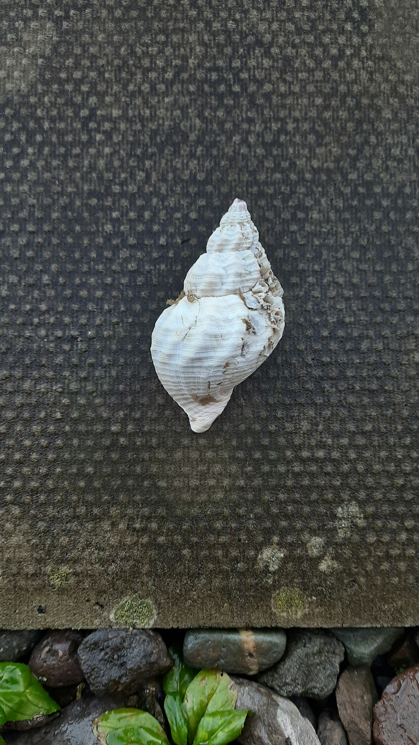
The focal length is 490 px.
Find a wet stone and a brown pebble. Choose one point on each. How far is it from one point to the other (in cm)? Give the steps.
Wet stone: at (234, 649), depth: about 17.7 cm
Brown pebble: at (57, 659), depth: about 17.5 cm
Difference across the image: about 6.4 cm
Depth difference = 17.7 - 17.5 = 0.2 cm
Total distance = sqrt(difference across the image^2 + depth difference^2) = sqrt(6.4^2 + 0.2^2) = 6.4 cm
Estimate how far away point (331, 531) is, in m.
0.182
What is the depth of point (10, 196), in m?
0.185
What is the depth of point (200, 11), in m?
0.185
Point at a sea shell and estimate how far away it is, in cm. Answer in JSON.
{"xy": [218, 322], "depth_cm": 16.0}
